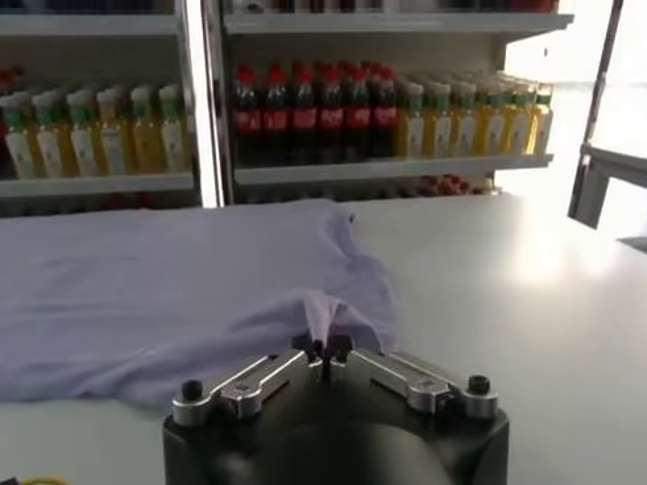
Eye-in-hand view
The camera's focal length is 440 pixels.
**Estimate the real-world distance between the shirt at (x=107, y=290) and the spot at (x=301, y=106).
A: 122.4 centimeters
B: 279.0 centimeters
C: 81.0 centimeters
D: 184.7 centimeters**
C

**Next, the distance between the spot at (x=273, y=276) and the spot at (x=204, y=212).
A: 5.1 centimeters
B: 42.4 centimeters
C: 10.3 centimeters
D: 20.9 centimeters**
D

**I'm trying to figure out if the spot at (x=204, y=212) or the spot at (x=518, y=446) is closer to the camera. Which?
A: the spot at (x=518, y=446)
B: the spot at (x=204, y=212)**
A

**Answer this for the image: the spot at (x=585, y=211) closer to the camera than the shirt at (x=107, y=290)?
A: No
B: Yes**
A

